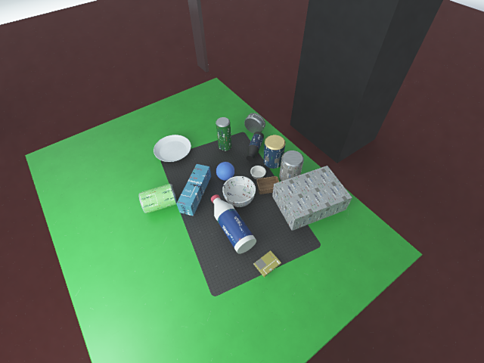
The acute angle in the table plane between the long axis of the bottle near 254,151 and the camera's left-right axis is 73°.
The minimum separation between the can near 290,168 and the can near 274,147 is 21 millimeters.
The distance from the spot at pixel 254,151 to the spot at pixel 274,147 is 113 millimeters.
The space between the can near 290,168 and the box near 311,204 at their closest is 15 millimeters.
